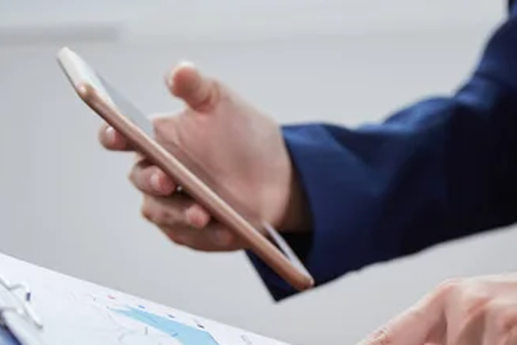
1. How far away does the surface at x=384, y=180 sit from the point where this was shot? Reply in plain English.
The surface at x=384, y=180 sits 79.0 centimeters from the camera.
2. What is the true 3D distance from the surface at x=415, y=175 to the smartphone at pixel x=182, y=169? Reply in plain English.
In the real scene, the surface at x=415, y=175 and the smartphone at pixel x=182, y=169 are separated by 22.2 centimeters, point to point.
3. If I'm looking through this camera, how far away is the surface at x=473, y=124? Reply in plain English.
The z-distance from the camera to the surface at x=473, y=124 is 82.9 centimeters.
